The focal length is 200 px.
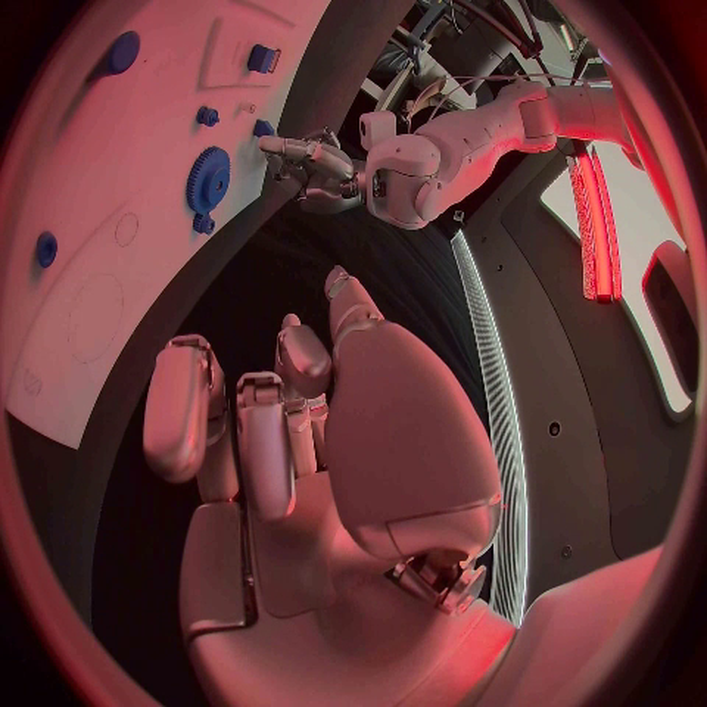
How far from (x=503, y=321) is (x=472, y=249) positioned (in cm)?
109.7

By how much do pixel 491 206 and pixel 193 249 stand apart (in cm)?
324.3

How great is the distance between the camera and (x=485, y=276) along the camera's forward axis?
1862 mm

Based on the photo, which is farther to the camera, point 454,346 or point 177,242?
point 454,346

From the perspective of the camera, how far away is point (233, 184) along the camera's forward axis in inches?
8.07

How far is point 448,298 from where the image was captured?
65.23 inches

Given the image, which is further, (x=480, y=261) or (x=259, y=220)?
(x=480, y=261)

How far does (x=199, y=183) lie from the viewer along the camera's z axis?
0.439 ft

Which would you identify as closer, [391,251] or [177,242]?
[177,242]

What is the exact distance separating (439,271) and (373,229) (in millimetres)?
854

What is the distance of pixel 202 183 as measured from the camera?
137 mm

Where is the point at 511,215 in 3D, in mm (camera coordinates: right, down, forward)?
(1972, -1327, 1690)

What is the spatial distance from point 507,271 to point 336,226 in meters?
1.804

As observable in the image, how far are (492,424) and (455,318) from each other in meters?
0.779

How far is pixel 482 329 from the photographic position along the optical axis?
5.526 feet

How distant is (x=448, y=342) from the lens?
53.10 inches

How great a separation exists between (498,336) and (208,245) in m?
2.018

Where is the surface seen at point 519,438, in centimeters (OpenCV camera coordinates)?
(119.5, 47.7, 103.6)

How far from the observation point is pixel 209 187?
0.471 ft

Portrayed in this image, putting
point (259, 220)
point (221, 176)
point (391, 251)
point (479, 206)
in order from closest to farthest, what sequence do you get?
point (221, 176), point (259, 220), point (391, 251), point (479, 206)

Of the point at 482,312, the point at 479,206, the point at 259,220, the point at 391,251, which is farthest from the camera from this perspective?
the point at 479,206

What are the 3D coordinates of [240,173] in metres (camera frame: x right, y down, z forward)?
(-0.146, -0.197, 0.205)

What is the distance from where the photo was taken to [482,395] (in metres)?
1.420
